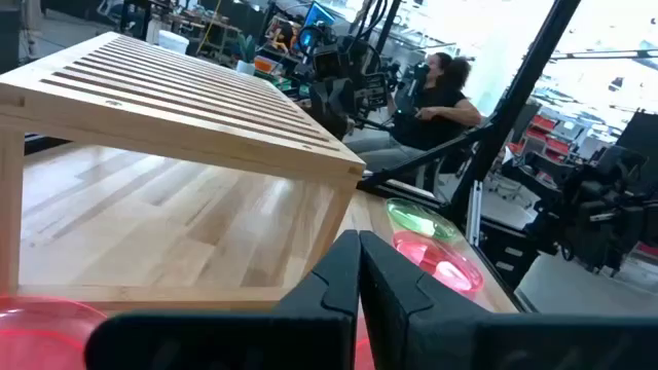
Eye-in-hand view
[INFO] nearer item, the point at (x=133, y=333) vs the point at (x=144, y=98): the point at (x=133, y=333)
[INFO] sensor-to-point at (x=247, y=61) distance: 205 centimeters
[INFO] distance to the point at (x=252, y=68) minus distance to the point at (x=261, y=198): 141 centimeters
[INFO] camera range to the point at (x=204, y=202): 49 centimeters
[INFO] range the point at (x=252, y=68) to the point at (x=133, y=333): 213 centimeters
